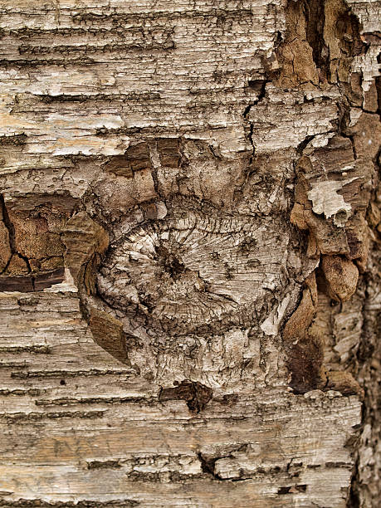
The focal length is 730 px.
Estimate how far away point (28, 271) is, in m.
0.34
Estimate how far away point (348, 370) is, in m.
0.37
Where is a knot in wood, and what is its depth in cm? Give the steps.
Position in the image: (192, 271)
Edge pixels: (97, 283), (281, 261)
Apparent span = sqrt((281 - 97)**2 + (283 - 261)**2) = 185 px
Real span ~ 8.5 cm
Distance from the camera = focal length * real span / apparent span = 730 * 8.5 / 185 = 33.5 cm
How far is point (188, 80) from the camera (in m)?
0.32
